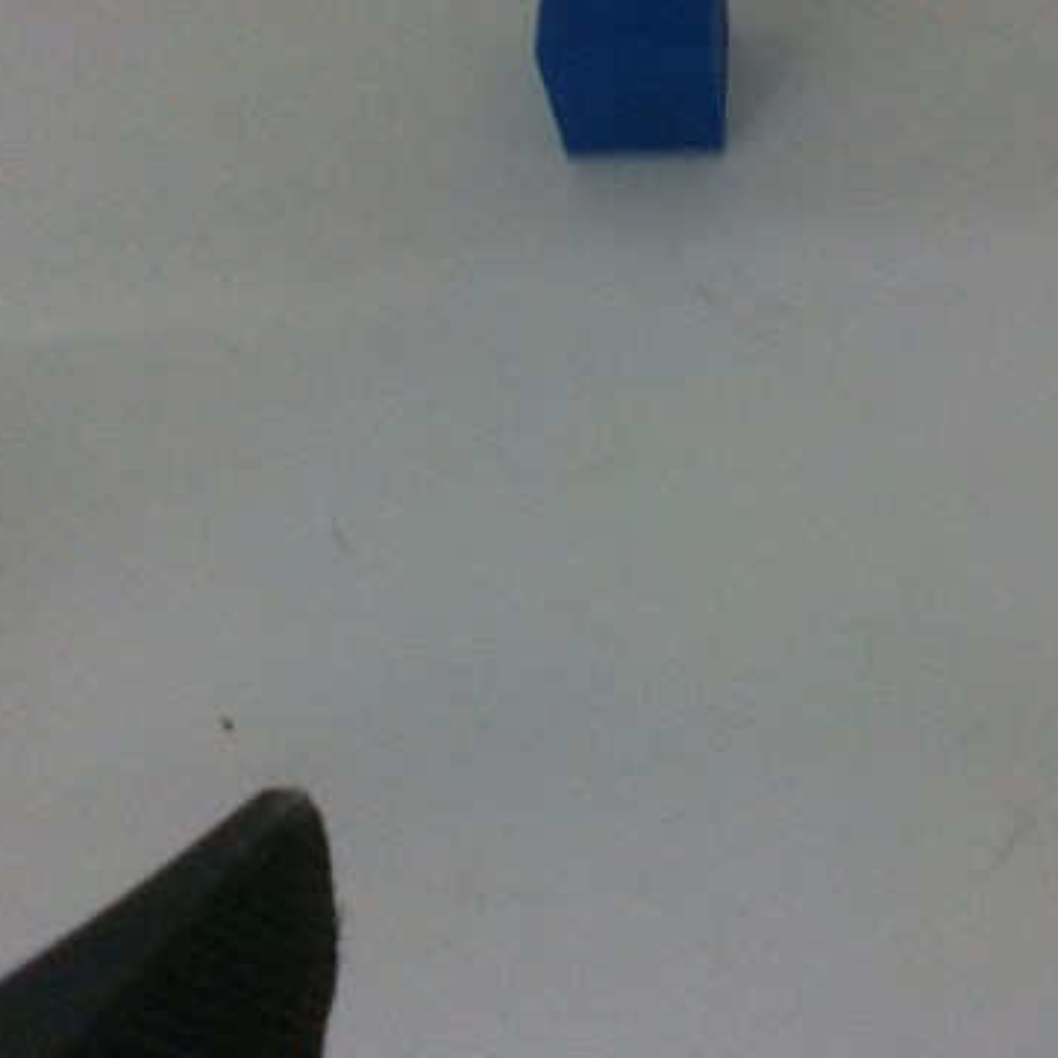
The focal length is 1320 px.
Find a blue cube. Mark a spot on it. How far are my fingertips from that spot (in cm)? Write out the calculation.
Where the fingertips would meet: at (723, 894), depth: about 11.9 cm
Blue cube: at (636, 72), depth: about 37.3 cm
Ahead = object depth - fingertip depth = 37.3 - 11.9 = 25.4 cm
Right of the fingertips: about -0.9 cm
Down from the fingertips: about -16.2 cm
Distance = sqrt(ahead^2 + right^2 + down^2) = sqrt(25.4^2 + (-0.9)^2 + (-16.2)^2) = 30.1 cm
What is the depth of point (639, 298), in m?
0.403
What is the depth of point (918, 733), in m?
0.344
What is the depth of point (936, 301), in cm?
38.8
